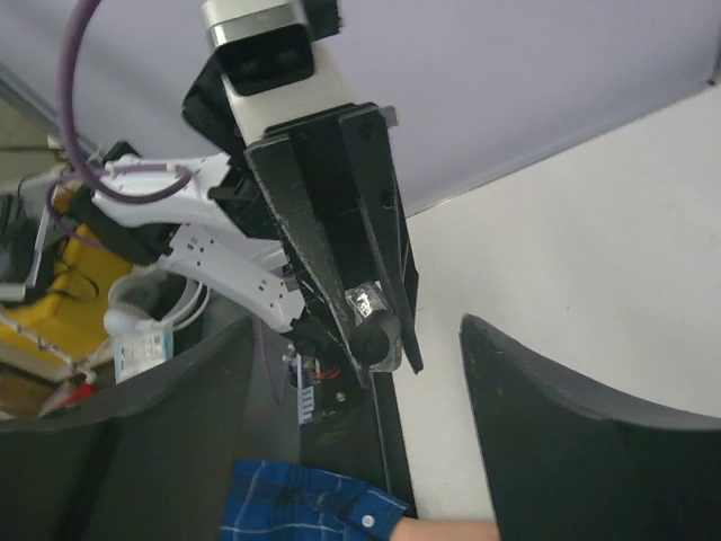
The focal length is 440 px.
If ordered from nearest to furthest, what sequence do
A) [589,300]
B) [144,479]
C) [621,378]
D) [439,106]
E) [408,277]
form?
[144,479], [408,277], [621,378], [589,300], [439,106]

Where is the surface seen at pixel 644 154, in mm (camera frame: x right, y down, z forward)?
(450, -193, 692)

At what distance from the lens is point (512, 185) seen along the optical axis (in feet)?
2.55

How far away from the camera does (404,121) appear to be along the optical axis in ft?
2.53

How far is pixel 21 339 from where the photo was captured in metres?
2.23

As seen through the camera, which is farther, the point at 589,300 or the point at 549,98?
the point at 549,98

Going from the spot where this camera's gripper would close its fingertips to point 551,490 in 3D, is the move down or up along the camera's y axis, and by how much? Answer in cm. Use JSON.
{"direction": "down", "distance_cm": 2.2}

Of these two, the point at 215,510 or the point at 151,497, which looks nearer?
the point at 151,497

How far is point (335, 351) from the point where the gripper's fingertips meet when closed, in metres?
0.56

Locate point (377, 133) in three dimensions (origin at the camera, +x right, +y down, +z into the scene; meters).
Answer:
(0.008, -0.067, 0.206)

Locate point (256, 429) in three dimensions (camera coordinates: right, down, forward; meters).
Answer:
(-0.176, 0.255, 0.729)

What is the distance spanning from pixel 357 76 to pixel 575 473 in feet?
2.37

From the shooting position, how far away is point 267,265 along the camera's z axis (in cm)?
95.3

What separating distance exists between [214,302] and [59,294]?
1784 mm

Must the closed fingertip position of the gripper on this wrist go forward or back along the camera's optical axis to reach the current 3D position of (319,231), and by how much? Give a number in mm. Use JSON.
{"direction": "forward", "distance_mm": 58}

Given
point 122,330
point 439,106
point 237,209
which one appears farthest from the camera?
point 122,330

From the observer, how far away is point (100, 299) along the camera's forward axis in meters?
2.43

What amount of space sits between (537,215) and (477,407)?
654 mm

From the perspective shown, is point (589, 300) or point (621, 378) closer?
point (621, 378)

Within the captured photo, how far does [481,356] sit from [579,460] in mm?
56

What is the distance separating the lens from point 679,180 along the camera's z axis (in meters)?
0.64

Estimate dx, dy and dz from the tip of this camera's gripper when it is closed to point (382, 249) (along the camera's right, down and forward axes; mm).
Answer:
(11, -30, 55)

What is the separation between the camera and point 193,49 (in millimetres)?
637

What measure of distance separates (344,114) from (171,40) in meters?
0.56

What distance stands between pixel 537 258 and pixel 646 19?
40.9cm

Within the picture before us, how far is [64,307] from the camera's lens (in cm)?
222.1

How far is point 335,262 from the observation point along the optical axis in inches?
8.71
